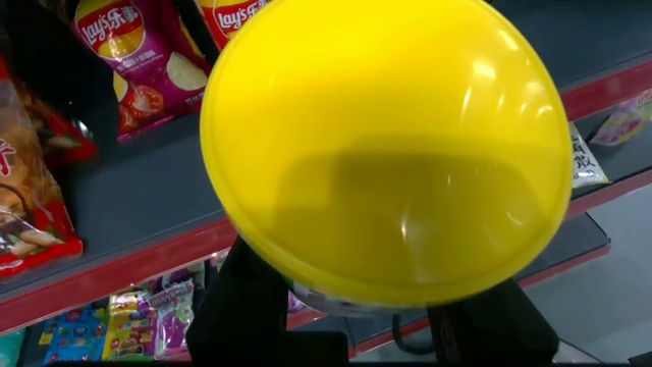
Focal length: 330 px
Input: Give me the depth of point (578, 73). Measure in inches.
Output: Depth: 13.8 inches.
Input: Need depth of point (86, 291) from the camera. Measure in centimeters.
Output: The depth is 35.1 centimeters.
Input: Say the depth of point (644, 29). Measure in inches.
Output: Roughly 14.7 inches from the viewpoint.
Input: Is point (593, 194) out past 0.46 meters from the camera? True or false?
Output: true
